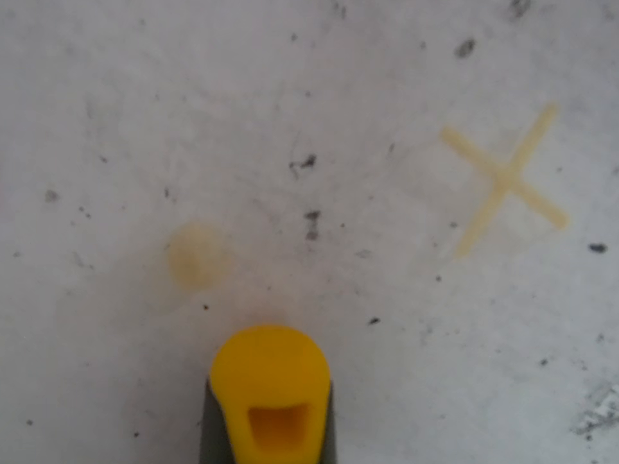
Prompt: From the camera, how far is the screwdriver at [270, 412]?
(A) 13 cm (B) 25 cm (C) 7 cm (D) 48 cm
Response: (C)

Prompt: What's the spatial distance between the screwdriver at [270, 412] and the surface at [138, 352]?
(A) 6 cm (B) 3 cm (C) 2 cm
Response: (B)

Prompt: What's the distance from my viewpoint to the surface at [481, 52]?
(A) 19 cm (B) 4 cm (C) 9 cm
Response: (C)

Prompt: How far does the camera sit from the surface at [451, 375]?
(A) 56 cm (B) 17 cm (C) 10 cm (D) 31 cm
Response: (C)

